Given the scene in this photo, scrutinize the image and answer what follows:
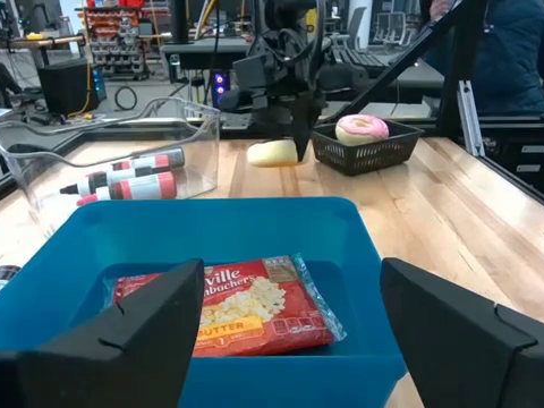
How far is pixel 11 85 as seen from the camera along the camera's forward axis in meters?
3.812

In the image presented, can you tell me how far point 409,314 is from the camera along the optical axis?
0.091 meters

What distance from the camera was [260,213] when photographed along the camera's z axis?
0.346 m

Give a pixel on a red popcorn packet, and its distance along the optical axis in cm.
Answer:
(224,305), 28.6 cm

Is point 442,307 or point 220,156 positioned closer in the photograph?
point 442,307

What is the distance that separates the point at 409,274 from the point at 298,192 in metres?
0.423

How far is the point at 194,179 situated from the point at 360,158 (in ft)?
0.812

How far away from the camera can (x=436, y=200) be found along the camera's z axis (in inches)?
19.23

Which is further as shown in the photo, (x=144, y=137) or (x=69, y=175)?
(x=144, y=137)

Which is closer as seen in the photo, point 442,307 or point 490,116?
point 442,307

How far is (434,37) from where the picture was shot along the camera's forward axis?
64.7cm

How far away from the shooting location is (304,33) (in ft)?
1.423

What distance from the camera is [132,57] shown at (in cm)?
501.0

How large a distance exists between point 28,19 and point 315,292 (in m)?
5.033

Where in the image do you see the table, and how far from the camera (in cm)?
[508,238], 40.5 cm

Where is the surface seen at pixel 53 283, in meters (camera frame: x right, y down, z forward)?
(-0.173, 0.063, 0.283)

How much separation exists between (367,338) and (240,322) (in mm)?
95

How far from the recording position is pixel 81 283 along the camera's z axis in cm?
32.1

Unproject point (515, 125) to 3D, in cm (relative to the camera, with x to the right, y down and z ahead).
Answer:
(47.1, -15.3, 72.1)
